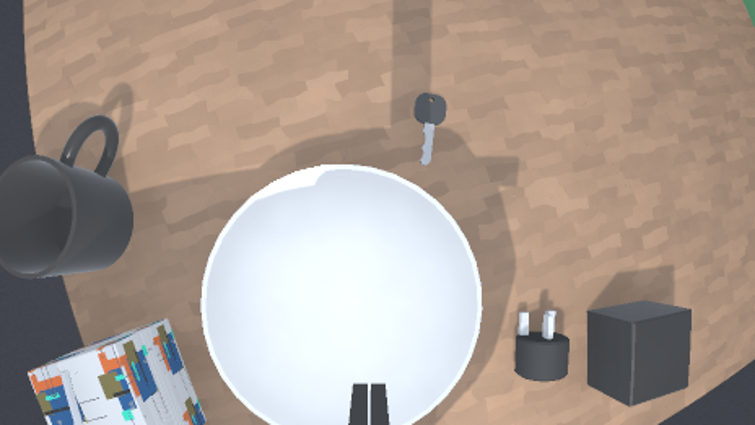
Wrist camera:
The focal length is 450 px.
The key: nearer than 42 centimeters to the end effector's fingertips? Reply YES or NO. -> YES
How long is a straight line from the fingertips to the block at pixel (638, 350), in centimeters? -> 22.9 centimeters
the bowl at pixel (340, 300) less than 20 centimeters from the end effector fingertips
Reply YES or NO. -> YES
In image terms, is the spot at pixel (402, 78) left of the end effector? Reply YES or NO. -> NO
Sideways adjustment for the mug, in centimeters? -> left: 23.2 centimeters
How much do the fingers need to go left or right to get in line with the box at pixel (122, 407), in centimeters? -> left: 13.1 centimeters
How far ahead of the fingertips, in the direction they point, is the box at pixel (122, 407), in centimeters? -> 2.6 centimeters
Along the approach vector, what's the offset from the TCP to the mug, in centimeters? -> 14.7 centimeters
